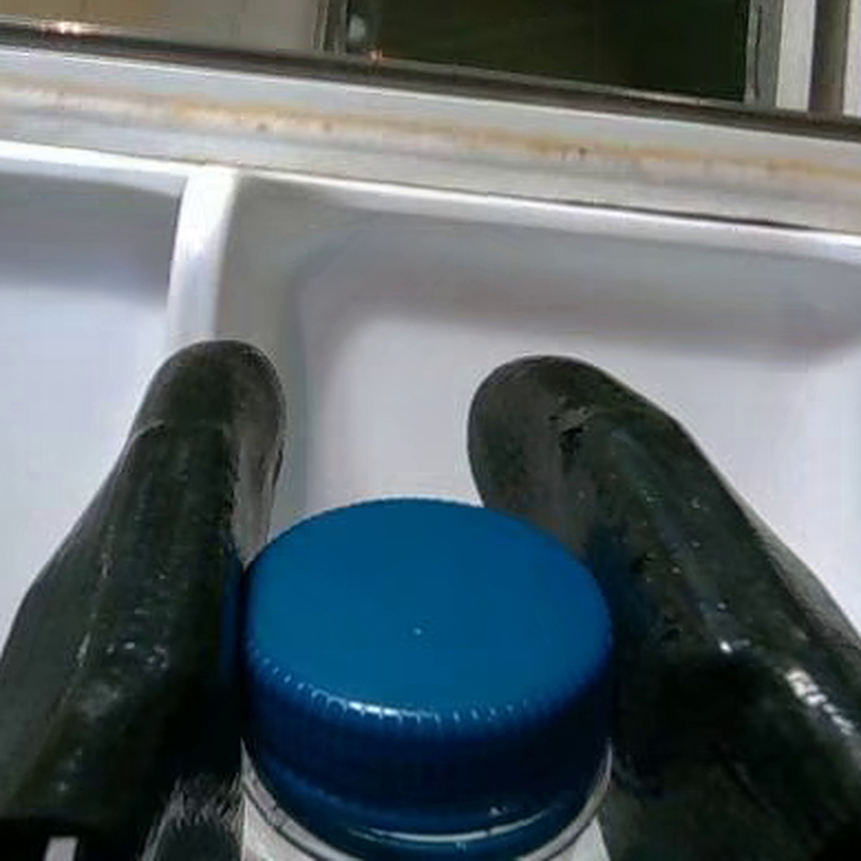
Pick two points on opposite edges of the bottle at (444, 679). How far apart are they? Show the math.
True size ≈ 2.5 cm
Opposite edges: (246, 679), (610, 679)
Size in the image = 610 − 246 = 364 px
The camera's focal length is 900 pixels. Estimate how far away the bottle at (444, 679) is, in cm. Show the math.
Distance from the camera = focal length × true size ÷ size in the image = 900 × 2.5 ÷ 364 = 6.2 cm
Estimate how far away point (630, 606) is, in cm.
6.4
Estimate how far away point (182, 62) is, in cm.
22.8
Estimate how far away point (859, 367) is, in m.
0.21
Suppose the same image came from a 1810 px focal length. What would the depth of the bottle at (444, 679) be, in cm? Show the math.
Distance from the camera = focal length × true size ÷ size in the image = 1810 × 2.5 ÷ 364 = 12.4 cm
